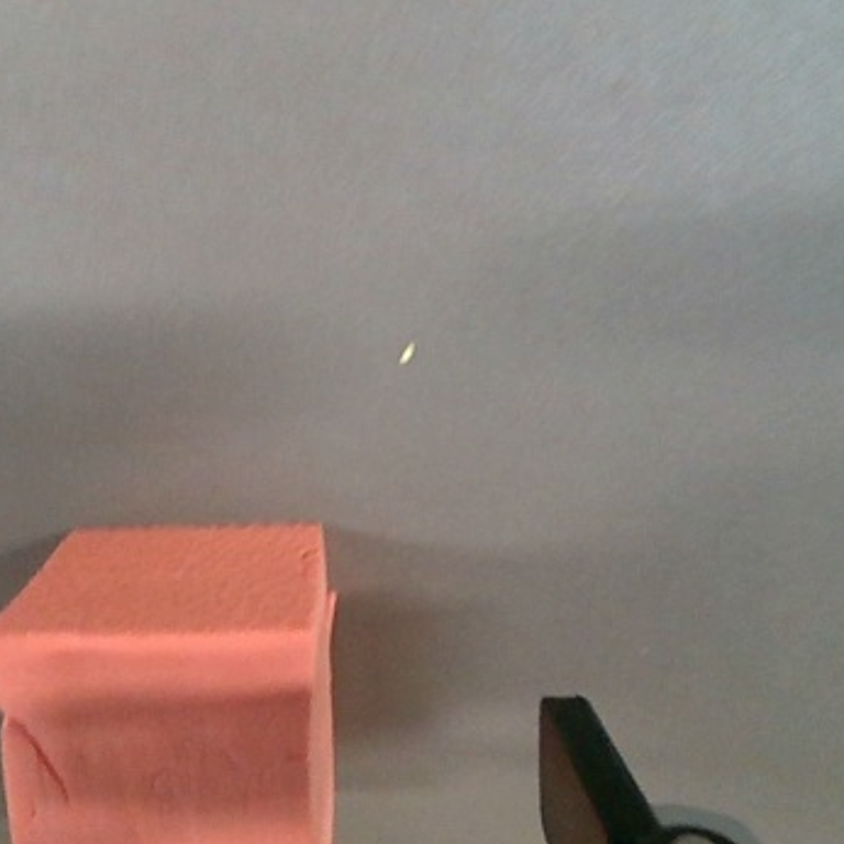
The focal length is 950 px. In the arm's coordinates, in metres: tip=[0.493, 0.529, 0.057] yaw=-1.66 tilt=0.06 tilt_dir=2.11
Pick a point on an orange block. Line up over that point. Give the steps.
Orange block: pixel (169, 757)
Where the gripper would land: (263, 713)
Error right in the image ≈ -0.015 m
Error up in the image ≈ -0.003 m
Image right, in the arm's axes = (cos(yaw), sin(yaw)) = (cos(-1.66), sin(-1.66)) = (-0.089, -0.996)
Image up, in the arm's axes = (-sin(yaw), cos(yaw)) = (0.996, -0.089)
Move = error right × image right + error up × image up = -0.015 × (-0.089, -0.996) + (-0.003) × (0.996, -0.089) = (-0.002, 0.015) m
Target = tip + move = (0.493, 0.529) + (-0.002, 0.015) = (0.491, 0.544) m
Length of the move = √((-0.002)² + 0.015²) = 0.015 m
Already lined up (within 0.02 m)? 0.015 < 0.02, so yes
